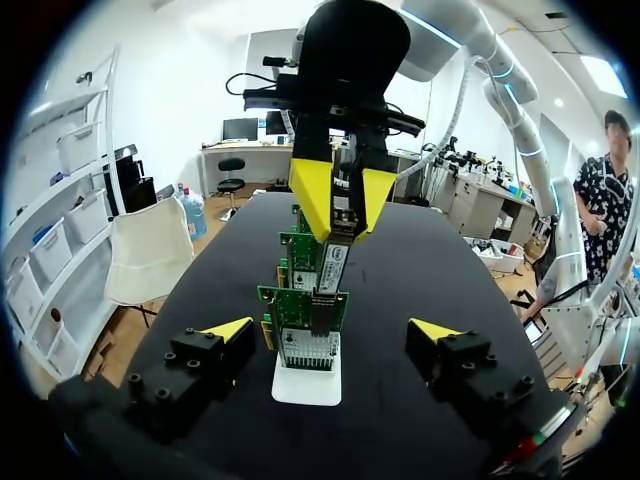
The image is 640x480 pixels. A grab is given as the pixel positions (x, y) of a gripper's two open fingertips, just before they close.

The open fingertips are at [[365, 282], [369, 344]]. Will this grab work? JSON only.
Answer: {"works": false, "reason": "misses"}

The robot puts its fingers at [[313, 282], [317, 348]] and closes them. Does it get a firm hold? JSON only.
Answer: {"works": true}

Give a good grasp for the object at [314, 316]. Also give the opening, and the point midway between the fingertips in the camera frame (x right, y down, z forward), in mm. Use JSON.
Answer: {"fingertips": [[249, 308], [356, 310]], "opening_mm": 80, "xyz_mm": [-20, 48, 147]}

